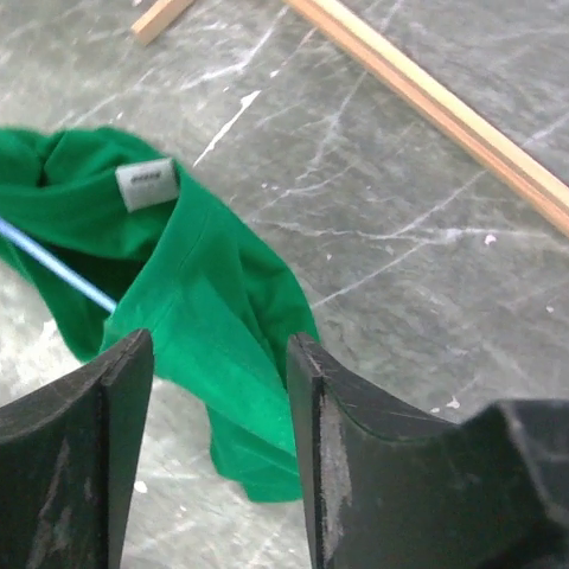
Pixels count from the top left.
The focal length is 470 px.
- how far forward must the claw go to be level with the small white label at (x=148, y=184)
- ~12.2 cm
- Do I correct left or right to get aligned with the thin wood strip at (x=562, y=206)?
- right
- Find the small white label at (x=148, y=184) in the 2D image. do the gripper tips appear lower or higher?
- lower
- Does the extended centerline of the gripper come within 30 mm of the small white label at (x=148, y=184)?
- no
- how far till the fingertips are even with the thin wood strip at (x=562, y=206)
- ~20.0 cm
